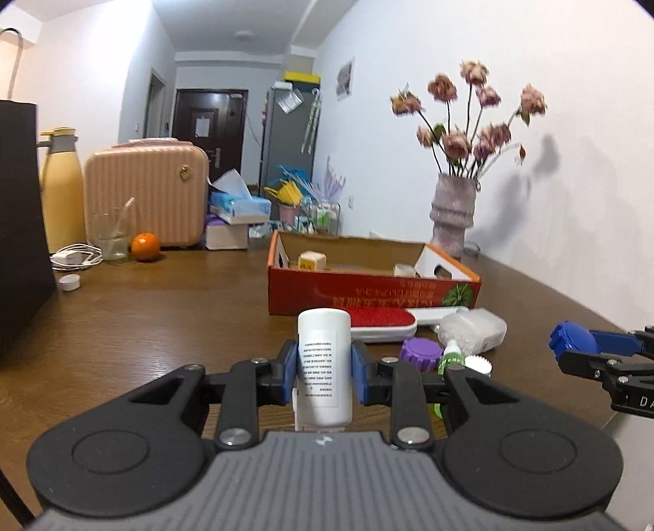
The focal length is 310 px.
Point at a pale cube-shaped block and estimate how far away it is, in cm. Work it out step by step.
Pixel: (312, 260)
Edges: (298, 261), (326, 261)
Span in pixels = 326 - 298 = 28 px
Actual span ≈ 5.6 cm
Distance = focal length * actual span / span in pixels = 310 * 5.6 / 28 = 62.0 cm
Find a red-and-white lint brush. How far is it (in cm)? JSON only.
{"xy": [379, 324], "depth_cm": 36.9}
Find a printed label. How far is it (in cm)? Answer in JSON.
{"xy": [323, 360], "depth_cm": 13.0}
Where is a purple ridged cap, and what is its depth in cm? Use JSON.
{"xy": [421, 354], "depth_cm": 33.0}
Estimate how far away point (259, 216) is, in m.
0.68
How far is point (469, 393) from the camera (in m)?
0.08
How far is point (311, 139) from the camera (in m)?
3.09
